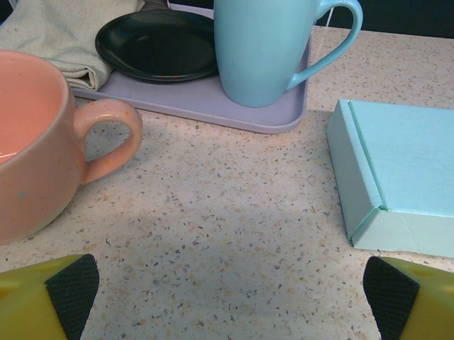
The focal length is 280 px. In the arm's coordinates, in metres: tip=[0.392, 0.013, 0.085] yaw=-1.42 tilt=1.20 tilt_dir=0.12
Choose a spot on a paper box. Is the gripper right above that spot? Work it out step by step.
Paper box: at (391, 150)
Spot straight below the gripper: (220, 323)
Error right in the picture ≈ 0.107 m
Error up in the picture ≈ 0.095 m
Picture right, in the arm's axes = (cos(yaw), sin(yaw)) = (cos(-1.42), sin(-1.42)) = (0.150, -0.989)
Picture up, in the arm's axes = (-sin(yaw), cos(yaw)) = (0.989, 0.150)
Move = error right × picture right + error up × picture up = 0.107 × (0.150, -0.989) + 0.095 × (0.989, 0.150) = (0.110, -0.092) m
New position = tip + move = (0.392, 0.013) + (0.110, -0.092) = (0.502, -0.079) m
Distance to move = √(0.110² + (-0.092)²) = 0.143 m
Lined up (within 0.02 m)? 0.143 ≥ 0.02, so no
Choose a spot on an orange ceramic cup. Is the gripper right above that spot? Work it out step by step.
Orange ceramic cup: at (38, 125)
Spot straight below the gripper: (220, 323)
Error right in the picture ≈ -0.126 m
Error up in the picture ≈ 0.103 m
Picture right, in the arm's axes = (cos(yaw), sin(yaw)) = (cos(-1.42), sin(-1.42)) = (0.150, -0.989)
Picture up, in the arm's axes = (-sin(yaw), cos(yaw)) = (0.989, 0.150)
Move = error right × picture right + error up × picture up = -0.126 × (0.150, -0.989) + 0.103 × (0.989, 0.150) = (0.083, 0.140) m
New position = tip + move = (0.392, 0.013) + (0.083, 0.140) = (0.475, 0.153) m
Distance to move = √(0.083² + 0.140²) = 0.163 m
Lined up (within 0.02 m)? 0.163 ≥ 0.02, so no
